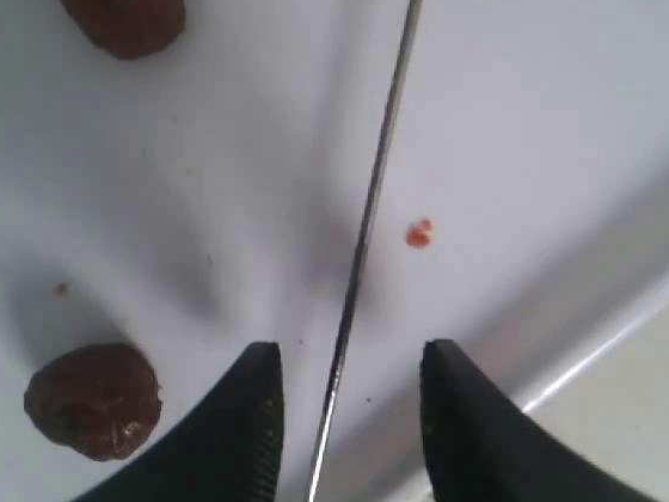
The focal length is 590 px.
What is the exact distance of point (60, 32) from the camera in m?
0.121

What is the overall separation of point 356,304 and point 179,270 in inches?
1.59

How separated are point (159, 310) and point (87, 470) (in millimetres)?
44

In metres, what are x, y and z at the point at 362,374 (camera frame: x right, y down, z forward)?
(0.007, 0.028, 0.138)

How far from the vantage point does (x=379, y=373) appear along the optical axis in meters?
0.137

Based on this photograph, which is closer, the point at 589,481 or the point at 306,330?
the point at 589,481

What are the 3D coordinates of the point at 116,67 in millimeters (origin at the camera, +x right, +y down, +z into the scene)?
(-45, -38, 123)

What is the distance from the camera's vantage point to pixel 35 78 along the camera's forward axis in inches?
4.87

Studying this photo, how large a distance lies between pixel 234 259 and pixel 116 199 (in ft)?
0.094

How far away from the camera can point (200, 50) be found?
121mm

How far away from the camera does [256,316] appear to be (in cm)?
13.5

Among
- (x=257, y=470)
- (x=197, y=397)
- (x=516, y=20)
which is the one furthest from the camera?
(x=197, y=397)

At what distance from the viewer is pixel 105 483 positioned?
0.073 m

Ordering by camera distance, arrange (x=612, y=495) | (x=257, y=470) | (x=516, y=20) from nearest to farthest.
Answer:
(x=612, y=495), (x=257, y=470), (x=516, y=20)

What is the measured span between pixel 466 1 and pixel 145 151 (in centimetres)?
7.4

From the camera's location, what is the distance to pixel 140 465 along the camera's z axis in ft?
0.253

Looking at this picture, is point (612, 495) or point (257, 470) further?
point (257, 470)

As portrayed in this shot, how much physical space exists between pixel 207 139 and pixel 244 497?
72 mm

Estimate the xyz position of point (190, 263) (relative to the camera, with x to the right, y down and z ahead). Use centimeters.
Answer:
(-3.2, 0.3, 13.2)

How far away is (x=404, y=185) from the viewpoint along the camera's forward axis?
127 millimetres

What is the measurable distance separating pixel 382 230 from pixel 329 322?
0.025m

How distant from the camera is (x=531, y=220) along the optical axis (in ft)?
0.418
